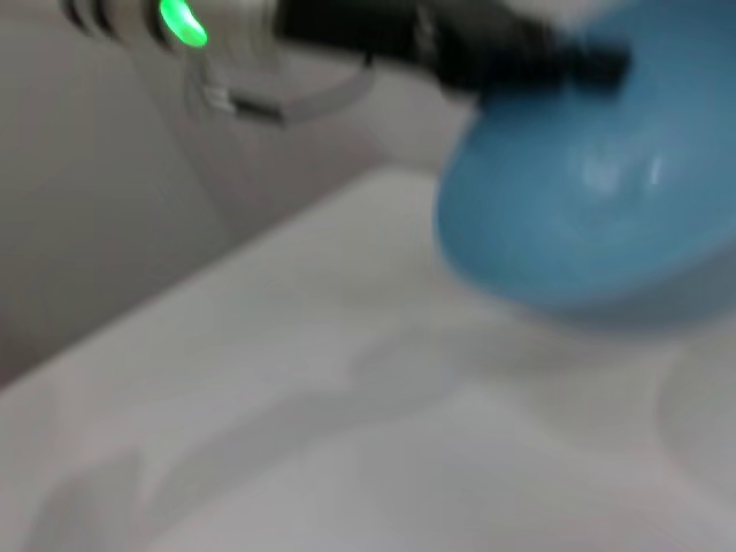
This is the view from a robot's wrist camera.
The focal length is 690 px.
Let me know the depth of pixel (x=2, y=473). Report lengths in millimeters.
approximately 535mm
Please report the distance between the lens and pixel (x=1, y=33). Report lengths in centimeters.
approximately 103.3cm
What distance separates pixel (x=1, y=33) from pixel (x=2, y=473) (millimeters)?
approximately 760mm
